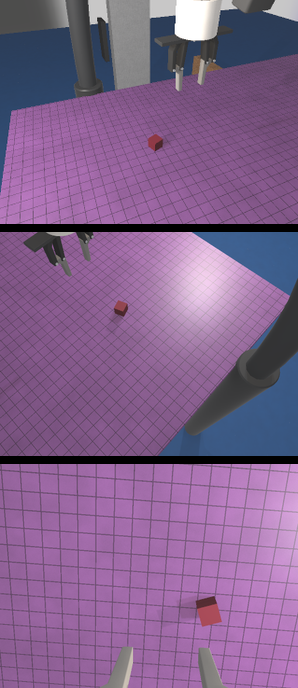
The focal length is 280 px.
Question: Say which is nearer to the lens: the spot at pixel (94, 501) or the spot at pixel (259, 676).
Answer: the spot at pixel (94, 501)

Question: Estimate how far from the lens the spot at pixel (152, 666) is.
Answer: 37.7 centimetres

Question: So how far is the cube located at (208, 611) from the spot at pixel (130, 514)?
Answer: 14.6 centimetres

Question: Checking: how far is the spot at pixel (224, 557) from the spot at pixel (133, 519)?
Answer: 11.7 centimetres

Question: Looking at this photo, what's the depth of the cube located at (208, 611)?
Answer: 32.1 centimetres

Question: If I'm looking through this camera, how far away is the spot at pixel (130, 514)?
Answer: 31.9 centimetres

